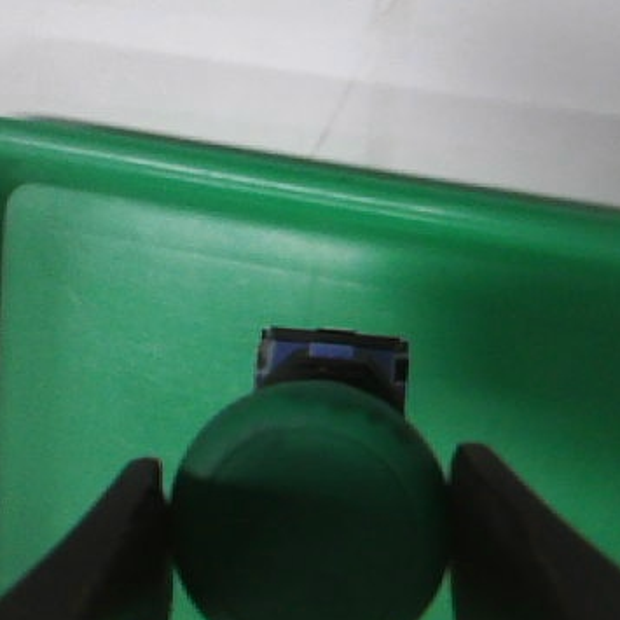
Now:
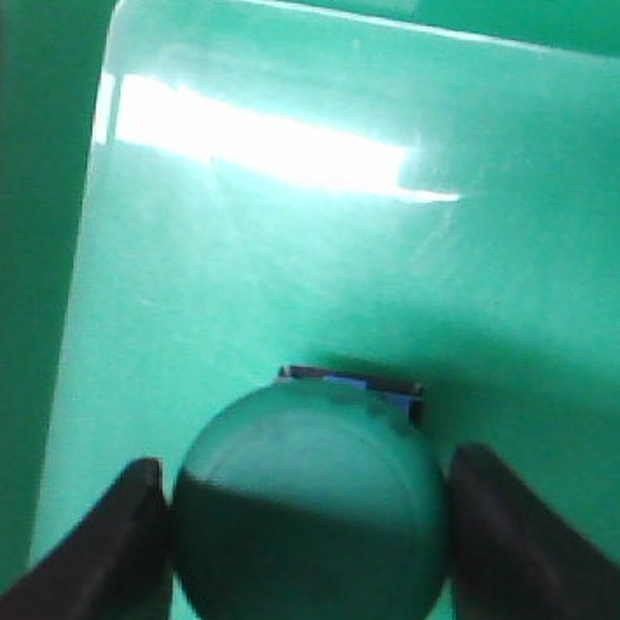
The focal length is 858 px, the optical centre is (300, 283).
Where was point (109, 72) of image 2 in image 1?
[6, 239]
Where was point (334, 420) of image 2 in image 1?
moved
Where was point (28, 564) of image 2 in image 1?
out of view
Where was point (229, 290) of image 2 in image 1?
[97, 377]
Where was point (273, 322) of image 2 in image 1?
[127, 396]
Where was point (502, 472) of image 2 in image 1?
on the gripper
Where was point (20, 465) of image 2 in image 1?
out of view
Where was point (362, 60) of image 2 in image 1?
[167, 229]
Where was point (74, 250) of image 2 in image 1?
out of view
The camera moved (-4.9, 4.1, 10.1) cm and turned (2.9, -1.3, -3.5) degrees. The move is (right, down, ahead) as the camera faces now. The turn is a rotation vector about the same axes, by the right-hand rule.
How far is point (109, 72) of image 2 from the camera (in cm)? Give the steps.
Same point in image 1: (6, 239)
Lens distortion: small
With the camera's turn undone = (6, 239) rotated by (-2.9, 1.3, 3.5) degrees = (30, 266)
Parallax in y = 266 - 72 = 194 px
Pixels from centre = 266 - 283 = -17 px
Depth = (focal length * move down - pixels from centre * move ahead) / parallax = (858 * 4.1 - (-17) * 10.1) / 194 = (3517.8 - (-171.7)) / 194 = 3689.5 / 194 = 19.0 cm
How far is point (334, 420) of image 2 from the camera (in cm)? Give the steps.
Same point in image 1: it moved, so can't triangulate
Depth ≈ 10.4 cm
